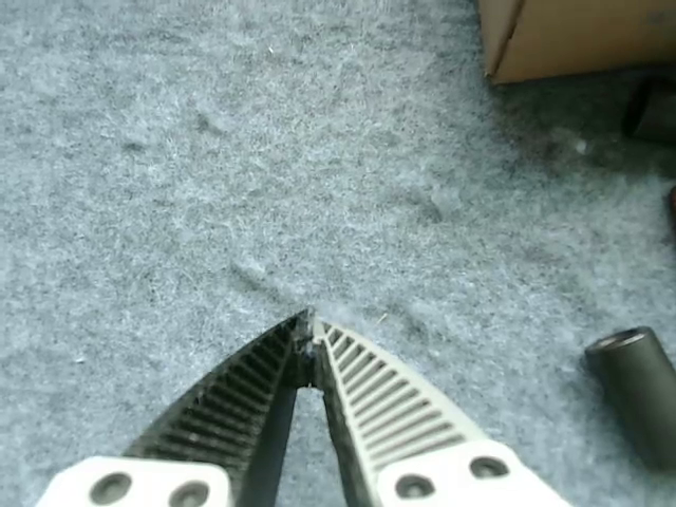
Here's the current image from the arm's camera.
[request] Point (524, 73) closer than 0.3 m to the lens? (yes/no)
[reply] Yes.
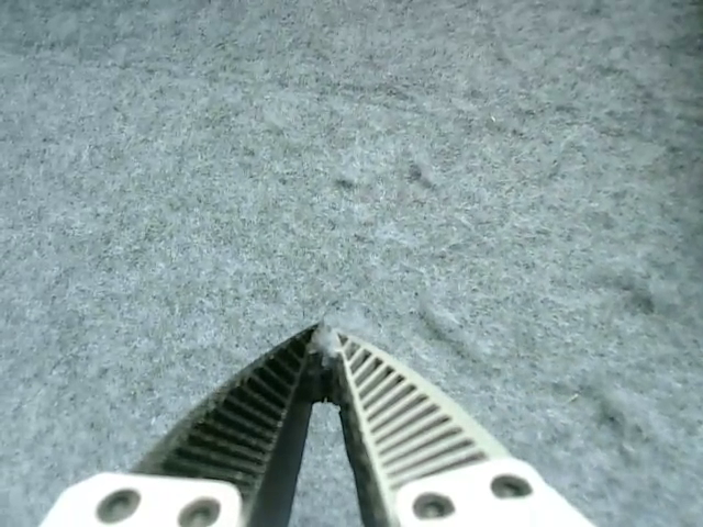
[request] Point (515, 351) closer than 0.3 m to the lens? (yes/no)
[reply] Yes.
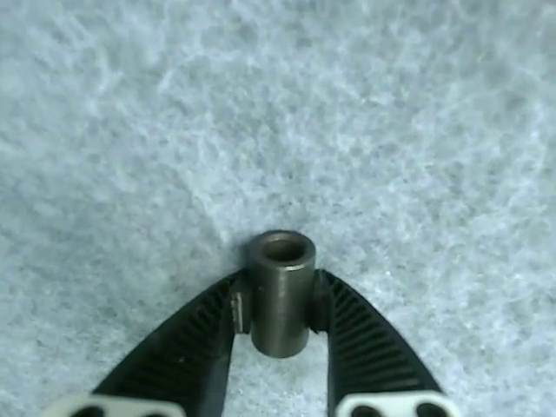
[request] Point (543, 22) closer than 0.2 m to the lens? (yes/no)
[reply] Yes.
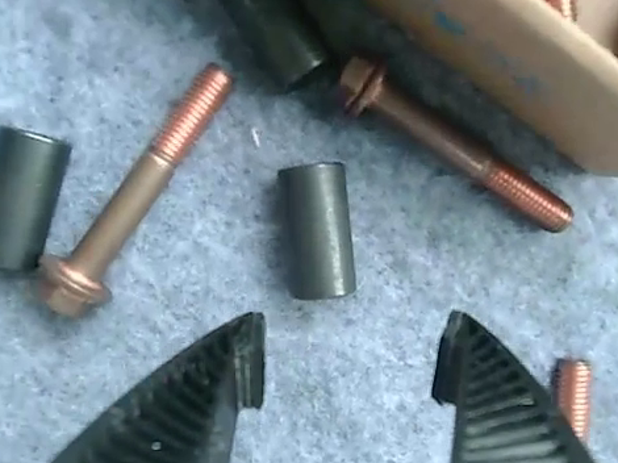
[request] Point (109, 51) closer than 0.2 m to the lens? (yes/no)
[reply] Yes.
